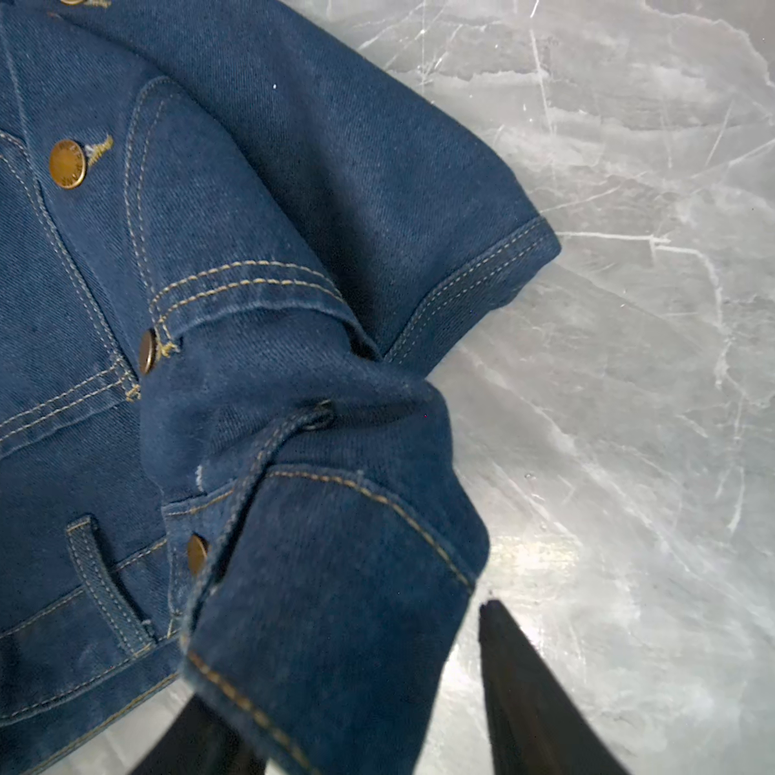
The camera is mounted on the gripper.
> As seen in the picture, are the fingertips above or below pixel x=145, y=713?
above
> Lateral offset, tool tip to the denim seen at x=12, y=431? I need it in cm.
left 16.4 centimetres
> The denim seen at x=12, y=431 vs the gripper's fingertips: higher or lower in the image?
higher
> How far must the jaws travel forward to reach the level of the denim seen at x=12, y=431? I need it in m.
0.106 metres
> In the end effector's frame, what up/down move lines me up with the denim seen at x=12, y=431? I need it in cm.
down 2.3 centimetres
